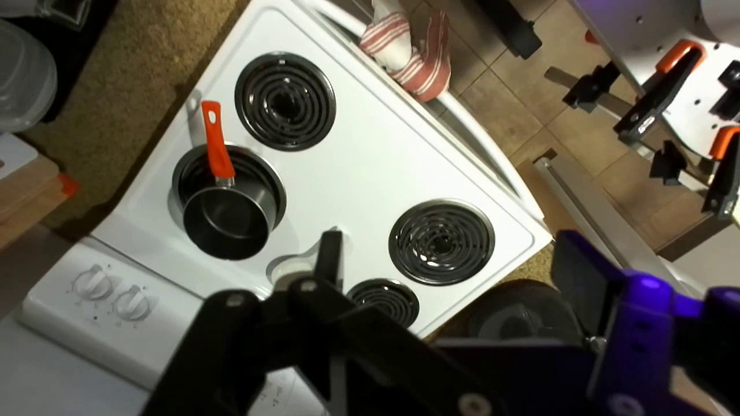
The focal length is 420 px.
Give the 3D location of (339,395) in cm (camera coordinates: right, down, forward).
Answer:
(-0.8, 4.5, 10.2)

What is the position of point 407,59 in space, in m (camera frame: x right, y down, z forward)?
(0.066, -0.283, 0.802)

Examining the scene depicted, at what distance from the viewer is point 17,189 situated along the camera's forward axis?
2.328 feet

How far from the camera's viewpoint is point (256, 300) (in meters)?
0.11

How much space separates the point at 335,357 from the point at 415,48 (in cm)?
80.4

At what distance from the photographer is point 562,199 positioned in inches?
58.92

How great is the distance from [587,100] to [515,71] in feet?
3.92

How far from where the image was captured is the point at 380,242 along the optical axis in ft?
3.11

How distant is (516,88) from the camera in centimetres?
165.6

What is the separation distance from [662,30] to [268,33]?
1.865 ft

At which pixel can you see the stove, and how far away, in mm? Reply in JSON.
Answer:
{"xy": [358, 156], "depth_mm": 842}

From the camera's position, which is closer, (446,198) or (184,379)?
(184,379)

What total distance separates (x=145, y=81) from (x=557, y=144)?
1.54 meters

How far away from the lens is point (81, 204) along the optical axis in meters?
0.94

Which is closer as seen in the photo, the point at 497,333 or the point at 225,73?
the point at 225,73

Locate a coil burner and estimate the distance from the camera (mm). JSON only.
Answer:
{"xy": [443, 243], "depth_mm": 947}

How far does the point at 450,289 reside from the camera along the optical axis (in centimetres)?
101.4

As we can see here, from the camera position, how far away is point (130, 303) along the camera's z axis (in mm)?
772

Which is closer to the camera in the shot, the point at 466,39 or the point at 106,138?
the point at 106,138

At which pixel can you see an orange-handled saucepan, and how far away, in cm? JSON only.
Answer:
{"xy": [228, 219], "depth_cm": 90.1}
